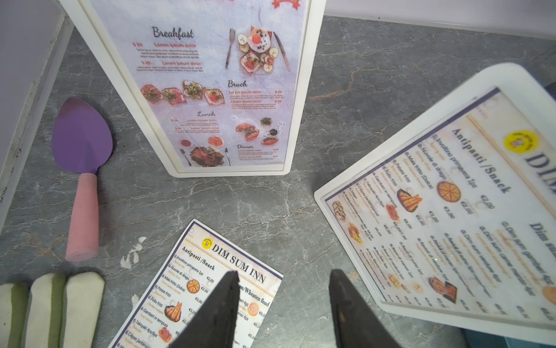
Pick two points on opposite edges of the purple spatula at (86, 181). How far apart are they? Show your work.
Physical span ~ 21.1 cm
Endpoints: (76, 97), (95, 256)
Apparent span = sqrt((95 - 76)**2 + (256 - 97)**2) = 160 px
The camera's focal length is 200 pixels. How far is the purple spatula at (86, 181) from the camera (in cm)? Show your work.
Distance = focal length * physical span / apparent span = 200 * 21.1 / 160 = 26.4 cm
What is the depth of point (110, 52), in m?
0.144
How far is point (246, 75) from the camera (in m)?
0.168
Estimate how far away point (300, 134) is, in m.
0.322
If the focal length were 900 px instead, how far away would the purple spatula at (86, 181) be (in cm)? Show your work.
Distance = focal length * physical span / apparent span = 900 * 21.1 / 160 = 118.7 cm
